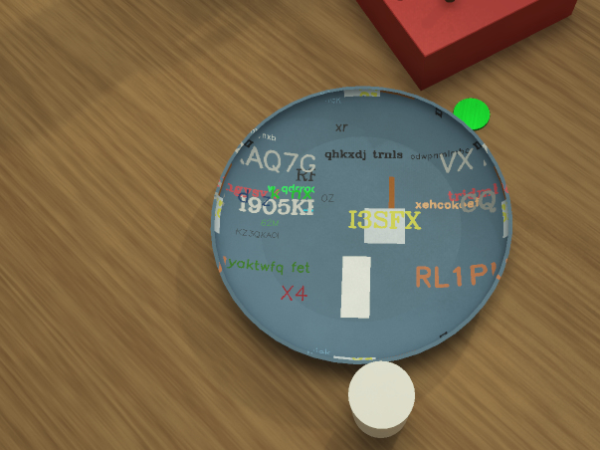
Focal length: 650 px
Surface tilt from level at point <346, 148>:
0 deg
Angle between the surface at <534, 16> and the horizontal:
90 deg
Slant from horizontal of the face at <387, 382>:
0 deg
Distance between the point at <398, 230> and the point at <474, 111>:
9 centimeters
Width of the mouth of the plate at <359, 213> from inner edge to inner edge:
16 centimeters
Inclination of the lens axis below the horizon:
67 deg
